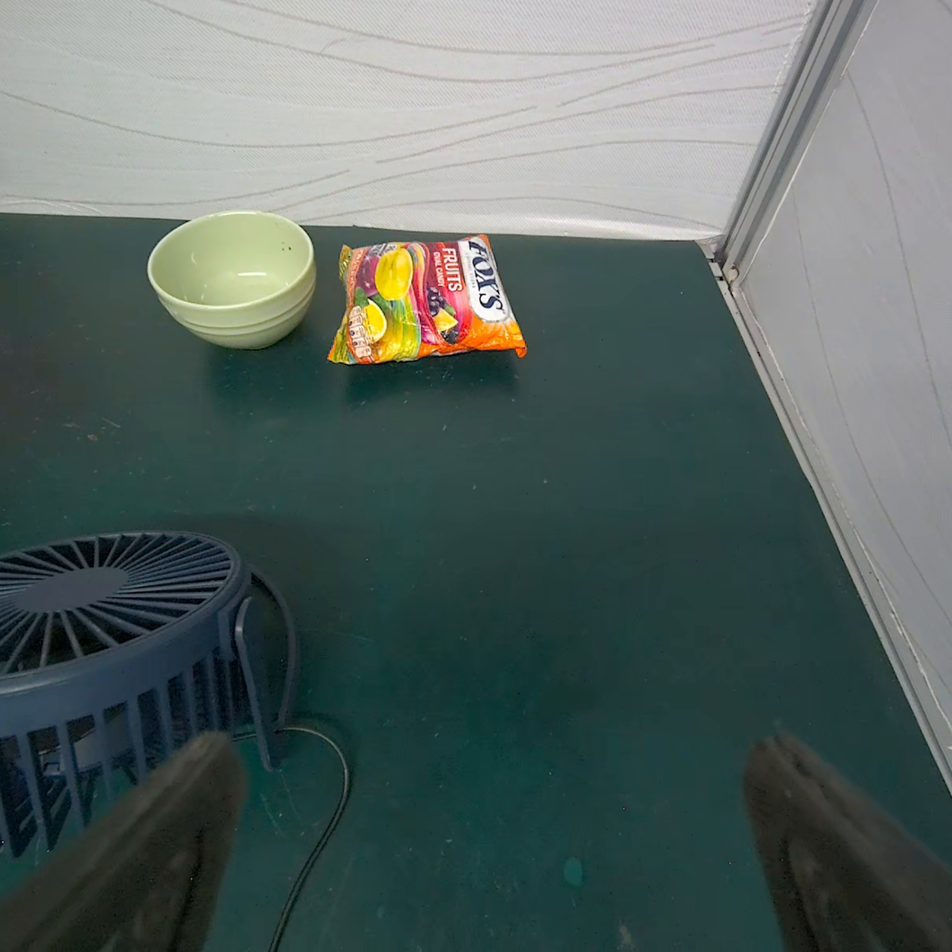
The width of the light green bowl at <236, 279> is 12.2cm.
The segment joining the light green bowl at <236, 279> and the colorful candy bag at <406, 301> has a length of 15.1cm.
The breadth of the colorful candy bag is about 12.9cm.
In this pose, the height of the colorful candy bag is 5.2cm.
